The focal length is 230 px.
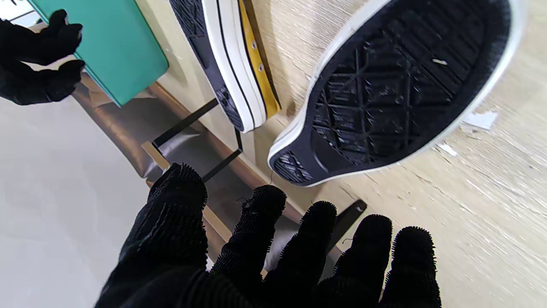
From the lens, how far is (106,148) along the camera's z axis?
632 millimetres

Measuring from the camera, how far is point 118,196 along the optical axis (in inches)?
22.77

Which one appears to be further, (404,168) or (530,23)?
(404,168)

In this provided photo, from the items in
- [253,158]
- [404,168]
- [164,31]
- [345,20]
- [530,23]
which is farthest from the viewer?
[253,158]

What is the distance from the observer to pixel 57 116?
64.8 centimetres

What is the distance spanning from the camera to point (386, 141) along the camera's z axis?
0.478 feet

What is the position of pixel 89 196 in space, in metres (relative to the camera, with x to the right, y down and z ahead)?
(-0.437, 0.081, 0.571)

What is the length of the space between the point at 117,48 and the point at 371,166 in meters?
0.511

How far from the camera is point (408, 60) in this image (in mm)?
111

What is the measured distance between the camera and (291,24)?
0.205 m

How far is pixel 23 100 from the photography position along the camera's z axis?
23.0cm

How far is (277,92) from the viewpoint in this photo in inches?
11.55

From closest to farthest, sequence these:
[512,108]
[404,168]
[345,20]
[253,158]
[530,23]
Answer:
[530,23] → [512,108] → [345,20] → [404,168] → [253,158]

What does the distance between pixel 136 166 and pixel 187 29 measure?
48.4 cm

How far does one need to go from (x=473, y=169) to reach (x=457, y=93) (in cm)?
9.3

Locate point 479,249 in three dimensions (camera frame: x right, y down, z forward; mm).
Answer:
(193, 78, 210)

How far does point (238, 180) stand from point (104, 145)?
0.382 m

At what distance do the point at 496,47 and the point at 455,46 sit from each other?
1.3 centimetres

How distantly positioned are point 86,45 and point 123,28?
7.2 cm

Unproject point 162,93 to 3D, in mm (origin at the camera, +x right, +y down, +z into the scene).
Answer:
(-329, -219, 729)

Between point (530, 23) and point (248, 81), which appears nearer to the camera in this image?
point (530, 23)

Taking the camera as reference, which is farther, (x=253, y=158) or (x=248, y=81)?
(x=253, y=158)

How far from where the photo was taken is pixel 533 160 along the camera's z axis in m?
0.135
